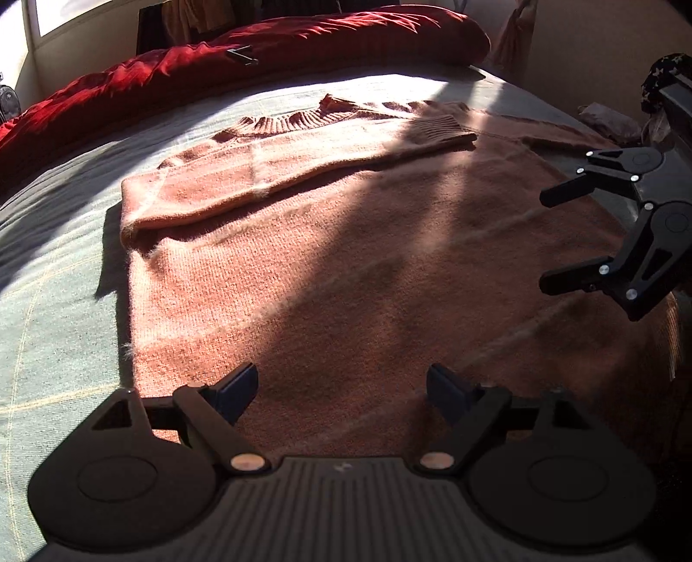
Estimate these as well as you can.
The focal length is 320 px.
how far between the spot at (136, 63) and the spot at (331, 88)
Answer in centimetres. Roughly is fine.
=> Just about 60 centimetres.
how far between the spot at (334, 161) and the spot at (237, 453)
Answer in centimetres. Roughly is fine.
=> Just about 27 centimetres.
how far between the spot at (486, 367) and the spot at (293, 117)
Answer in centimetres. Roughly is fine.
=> Just about 40 centimetres.
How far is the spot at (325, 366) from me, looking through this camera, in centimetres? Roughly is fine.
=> 17 centimetres from the camera.
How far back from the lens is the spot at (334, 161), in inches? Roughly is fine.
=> Estimated at 11 inches.
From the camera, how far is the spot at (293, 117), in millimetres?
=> Around 398 millimetres.
